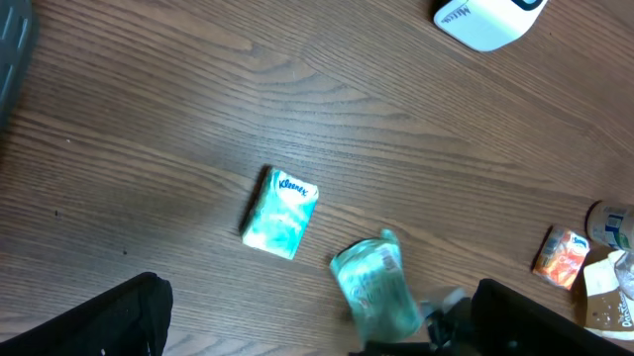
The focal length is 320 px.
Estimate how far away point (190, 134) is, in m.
0.29
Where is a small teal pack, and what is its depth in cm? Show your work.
Location: (273, 230)
Endpoints: (265, 250), (296, 178)
Span in the image = sqrt((296 - 265)^2 + (250 - 178)^2) = 78 px
Real span: about 7.2 cm
Depth = focal length * real span / span in the image = 320 * 7.2 / 78 = 29.5 cm
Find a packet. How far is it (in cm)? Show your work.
Location: (367, 267)
Endpoints: (348, 303), (404, 280)
Span in the image = sqrt((404 - 348)^2 + (303 - 280)^2) = 61 px
Real span: about 6.6 cm
Depth = focal length * real span / span in the image = 320 * 6.6 / 61 = 34.6 cm
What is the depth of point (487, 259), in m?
0.43
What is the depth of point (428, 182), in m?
0.38
